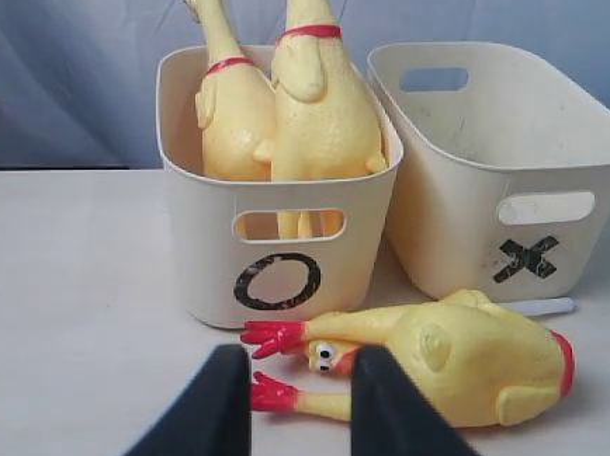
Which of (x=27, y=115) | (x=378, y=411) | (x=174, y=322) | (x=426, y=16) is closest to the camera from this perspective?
(x=378, y=411)

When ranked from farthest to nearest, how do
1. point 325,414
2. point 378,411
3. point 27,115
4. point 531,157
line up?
point 27,115, point 531,157, point 325,414, point 378,411

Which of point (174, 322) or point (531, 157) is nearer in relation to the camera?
point (174, 322)

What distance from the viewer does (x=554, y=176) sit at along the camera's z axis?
50.1 centimetres

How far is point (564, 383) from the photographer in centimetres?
48.4

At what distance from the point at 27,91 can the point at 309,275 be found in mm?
607

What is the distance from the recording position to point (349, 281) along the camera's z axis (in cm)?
53.3

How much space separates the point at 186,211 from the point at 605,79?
65.5 cm

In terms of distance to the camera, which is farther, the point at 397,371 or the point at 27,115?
the point at 27,115

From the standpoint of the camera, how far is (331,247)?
0.50m

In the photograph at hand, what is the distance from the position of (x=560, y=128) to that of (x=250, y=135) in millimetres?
298

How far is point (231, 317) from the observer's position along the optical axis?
0.53m

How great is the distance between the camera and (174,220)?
0.50 meters

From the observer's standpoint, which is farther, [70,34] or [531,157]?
[70,34]

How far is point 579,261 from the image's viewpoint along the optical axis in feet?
1.89

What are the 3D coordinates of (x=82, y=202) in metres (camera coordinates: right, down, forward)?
(-0.217, -0.025, 0.673)

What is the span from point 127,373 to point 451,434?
447 mm

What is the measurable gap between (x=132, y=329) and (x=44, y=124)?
54.0cm

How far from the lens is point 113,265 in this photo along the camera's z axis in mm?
598

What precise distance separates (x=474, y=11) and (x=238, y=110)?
1.316 ft

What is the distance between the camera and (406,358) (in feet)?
1.48

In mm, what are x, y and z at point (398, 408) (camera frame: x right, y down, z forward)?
(13, 24, 94)

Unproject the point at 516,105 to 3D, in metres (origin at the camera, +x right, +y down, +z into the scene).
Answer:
(0.216, -0.125, 0.710)
